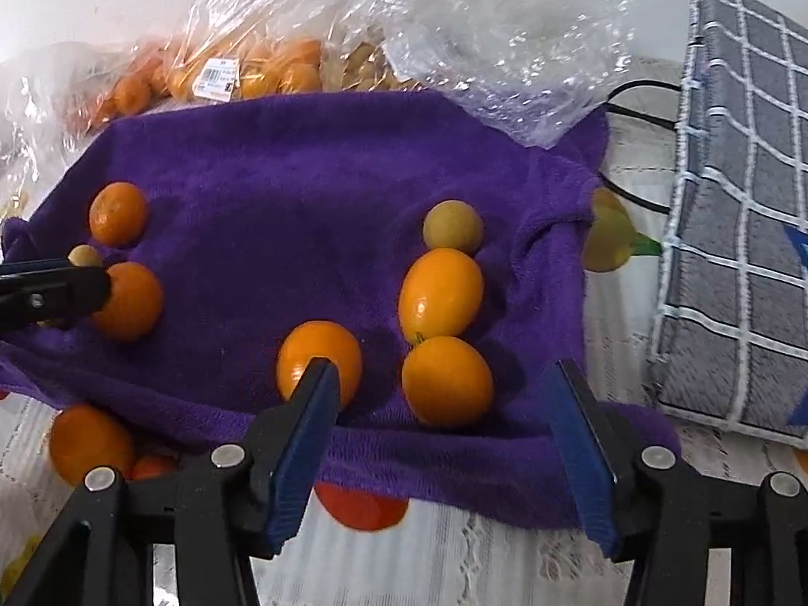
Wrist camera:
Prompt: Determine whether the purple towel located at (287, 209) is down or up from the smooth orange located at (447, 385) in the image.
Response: Up

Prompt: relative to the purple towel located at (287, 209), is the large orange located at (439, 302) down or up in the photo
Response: Down

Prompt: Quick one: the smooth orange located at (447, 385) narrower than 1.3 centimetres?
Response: No

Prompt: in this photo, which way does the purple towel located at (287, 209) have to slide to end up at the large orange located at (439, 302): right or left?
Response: Right

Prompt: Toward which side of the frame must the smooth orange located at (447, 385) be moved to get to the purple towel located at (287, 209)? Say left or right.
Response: Left

